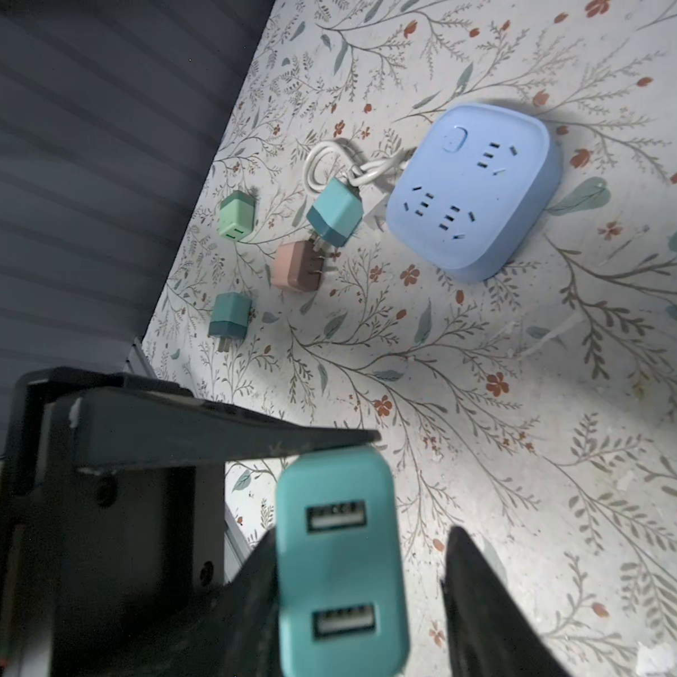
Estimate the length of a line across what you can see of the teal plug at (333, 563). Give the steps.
True size: about 2.5 cm
Edge pixels: (277, 568), (400, 559)
Size in pixels = sqrt((400 - 277)^2 + (568 - 559)^2) = 123 px
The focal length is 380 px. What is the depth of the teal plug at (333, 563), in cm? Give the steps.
Distance from the camera = focal length * true size / size in pixels = 380 * 2.5 / 123 = 7.7 cm
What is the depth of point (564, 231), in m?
0.227
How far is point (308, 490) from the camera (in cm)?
8.0
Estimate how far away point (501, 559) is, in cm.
21.1
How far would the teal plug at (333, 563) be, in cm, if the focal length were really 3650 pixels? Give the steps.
Distance from the camera = focal length * true size / size in pixels = 3650 * 2.5 / 123 = 74.2 cm
